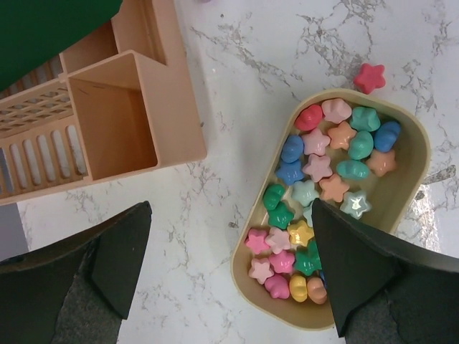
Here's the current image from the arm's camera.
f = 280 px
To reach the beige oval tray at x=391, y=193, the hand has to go right.
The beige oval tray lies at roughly 22.1 cm from the camera.
